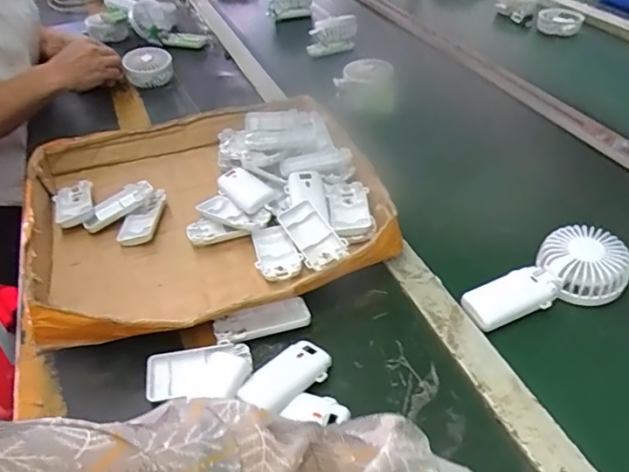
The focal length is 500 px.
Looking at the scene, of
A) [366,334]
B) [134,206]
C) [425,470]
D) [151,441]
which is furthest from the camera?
[134,206]

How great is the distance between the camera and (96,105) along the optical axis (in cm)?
88.3

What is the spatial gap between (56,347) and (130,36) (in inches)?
32.26

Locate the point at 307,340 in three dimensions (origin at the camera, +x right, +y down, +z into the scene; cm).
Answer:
(-0.6, 10.2, 49.1)

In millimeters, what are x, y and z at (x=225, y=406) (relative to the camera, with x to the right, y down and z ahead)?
(-50, 96, 282)

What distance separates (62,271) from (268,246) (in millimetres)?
244

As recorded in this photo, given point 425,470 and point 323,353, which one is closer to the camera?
point 425,470

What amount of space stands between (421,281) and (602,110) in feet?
2.440

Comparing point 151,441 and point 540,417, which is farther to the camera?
point 540,417

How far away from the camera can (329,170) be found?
25.39 inches

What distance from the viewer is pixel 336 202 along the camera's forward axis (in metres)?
0.613

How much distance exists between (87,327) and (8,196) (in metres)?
0.503

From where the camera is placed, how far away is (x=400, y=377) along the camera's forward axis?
0.474m

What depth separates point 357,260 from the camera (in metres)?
0.519

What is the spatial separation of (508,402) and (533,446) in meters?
0.041

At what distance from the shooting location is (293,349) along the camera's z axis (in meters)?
0.480

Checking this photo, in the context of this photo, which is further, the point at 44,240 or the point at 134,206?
the point at 134,206

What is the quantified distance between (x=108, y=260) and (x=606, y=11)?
1.169m

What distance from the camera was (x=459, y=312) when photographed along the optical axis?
1.709 feet

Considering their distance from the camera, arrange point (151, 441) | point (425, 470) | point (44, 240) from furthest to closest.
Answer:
point (44, 240)
point (425, 470)
point (151, 441)

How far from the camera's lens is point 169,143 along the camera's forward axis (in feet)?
2.426

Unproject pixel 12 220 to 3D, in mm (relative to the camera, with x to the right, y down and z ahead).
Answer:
(-511, -26, 847)

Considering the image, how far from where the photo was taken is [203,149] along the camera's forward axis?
754 mm
